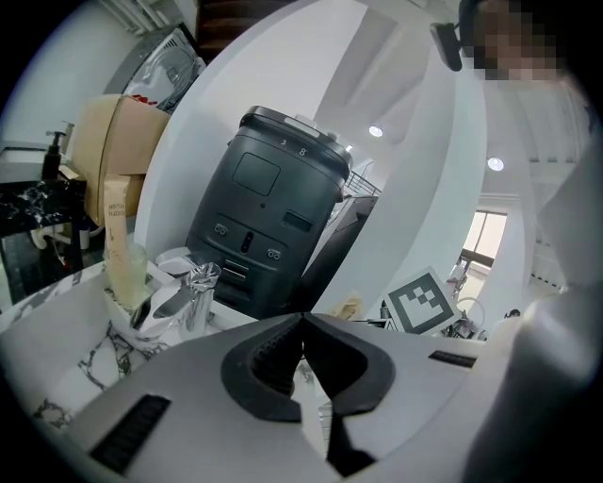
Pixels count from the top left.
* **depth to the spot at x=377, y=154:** 180.6 inches.
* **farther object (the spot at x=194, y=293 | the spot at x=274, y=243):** The spot at x=274, y=243.
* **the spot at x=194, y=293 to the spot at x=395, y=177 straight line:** 23.6 inches.
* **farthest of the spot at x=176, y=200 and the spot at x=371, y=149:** The spot at x=371, y=149.
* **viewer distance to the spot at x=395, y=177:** 15.9 inches.
